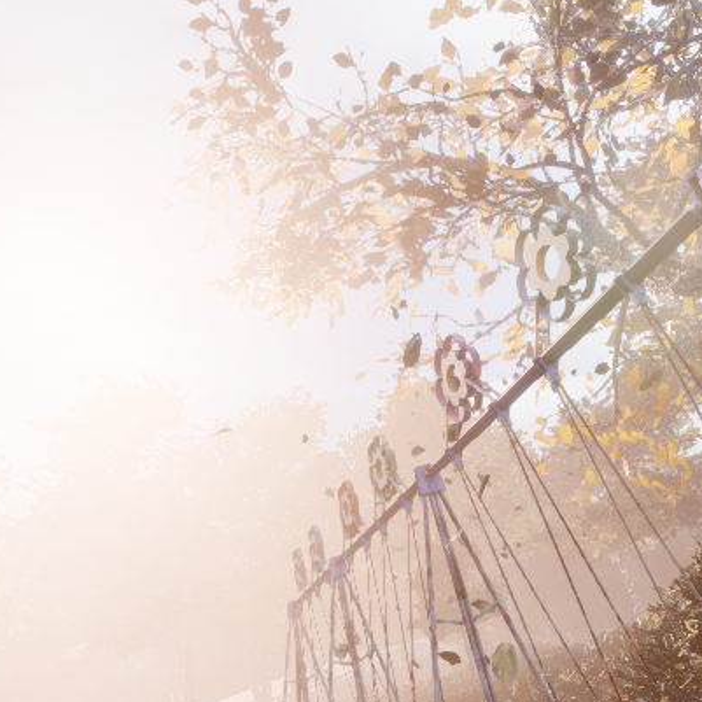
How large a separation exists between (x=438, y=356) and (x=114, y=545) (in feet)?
209

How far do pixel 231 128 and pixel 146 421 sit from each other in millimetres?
59861

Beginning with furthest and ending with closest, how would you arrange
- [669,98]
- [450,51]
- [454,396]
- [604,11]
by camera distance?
[450,51] → [669,98] → [604,11] → [454,396]

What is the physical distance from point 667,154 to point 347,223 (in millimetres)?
13097

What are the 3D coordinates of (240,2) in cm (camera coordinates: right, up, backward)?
(-367, 1180, -1805)

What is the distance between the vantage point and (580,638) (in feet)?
210

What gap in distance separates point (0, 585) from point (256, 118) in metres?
62.5

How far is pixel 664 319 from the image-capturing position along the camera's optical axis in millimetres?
35157

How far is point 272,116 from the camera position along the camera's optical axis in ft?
63.3

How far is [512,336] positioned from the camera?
25.5 m

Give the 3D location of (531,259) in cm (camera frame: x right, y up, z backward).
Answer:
(194, 99, -574)

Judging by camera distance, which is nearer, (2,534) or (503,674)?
(503,674)

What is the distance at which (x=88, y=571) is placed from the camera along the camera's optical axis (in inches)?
2572

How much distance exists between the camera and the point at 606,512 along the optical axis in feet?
156

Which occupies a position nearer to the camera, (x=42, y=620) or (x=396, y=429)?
(x=396, y=429)

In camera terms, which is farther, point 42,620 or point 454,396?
point 42,620

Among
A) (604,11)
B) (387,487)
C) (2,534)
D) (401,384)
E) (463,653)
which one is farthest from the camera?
(463,653)

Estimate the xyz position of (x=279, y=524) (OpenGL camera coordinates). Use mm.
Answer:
(-7809, -19370, -67996)

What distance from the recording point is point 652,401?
136 ft

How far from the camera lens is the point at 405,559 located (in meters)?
54.3

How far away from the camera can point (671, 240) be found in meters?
4.08

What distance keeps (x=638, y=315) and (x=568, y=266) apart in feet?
118

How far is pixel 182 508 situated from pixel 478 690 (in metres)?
52.9
